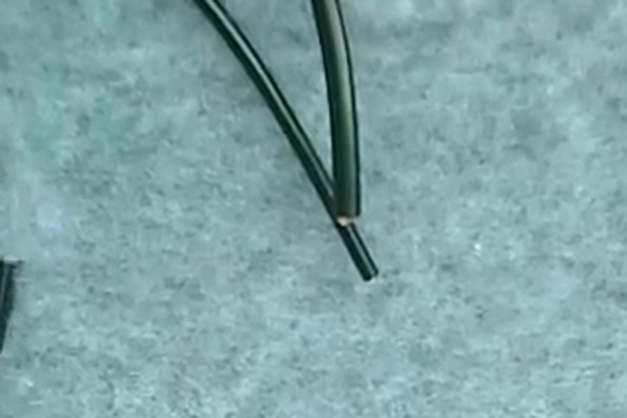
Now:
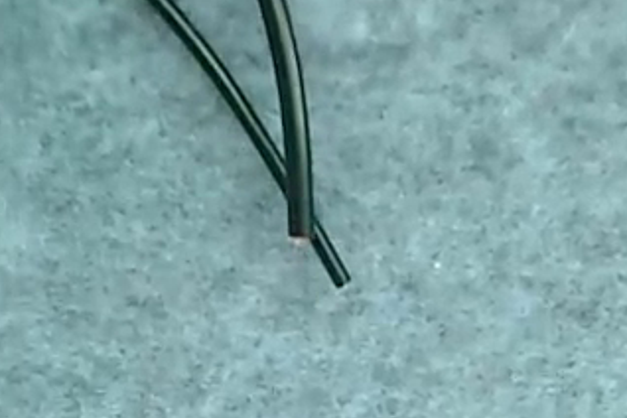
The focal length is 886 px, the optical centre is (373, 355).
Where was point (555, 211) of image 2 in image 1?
[597, 192]
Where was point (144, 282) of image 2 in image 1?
[182, 264]
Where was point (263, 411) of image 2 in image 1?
[298, 393]
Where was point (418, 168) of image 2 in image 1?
[461, 148]
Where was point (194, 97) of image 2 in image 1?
[234, 77]
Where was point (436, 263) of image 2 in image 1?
[476, 244]
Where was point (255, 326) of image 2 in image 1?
[291, 307]
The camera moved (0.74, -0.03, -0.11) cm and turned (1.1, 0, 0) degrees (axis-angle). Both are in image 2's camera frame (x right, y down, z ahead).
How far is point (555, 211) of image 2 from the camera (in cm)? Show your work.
In image 1: (597, 192)
Lens distortion: small
With the camera's turn undone = (597, 192) rotated by (-1.1, 0, 0) degrees = (596, 210)
Shift in x = 596 - 555 = 41 px
Pixels from centre = 596 - 373 = 223 px
Depth = (focal length × move right - pixels from centre × move ahead) / shift = (886 × 0.74 - 223 × (-0.11)) / 41 = (655.64 - (-24.53)) / 41 = 680.17 / 41 = 16.6 cm
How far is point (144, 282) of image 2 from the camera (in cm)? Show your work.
In image 1: (182, 264)
Lens distortion: small
With the camera's turn undone = (182, 264) rotated by (-1.1, 0, 0) degrees = (182, 281)
Shift in x = 182 - 144 = 38 px
Pixels from centre = 182 - 373 = -191 px
Depth = (focal length × move right - pixels from centre × move ahead) / shift = (886 × 0.74 - (-191) × (-0.11)) / 38 = (655.64 - 21.01) / 38 = 634.63 / 38 = 16.7 cm
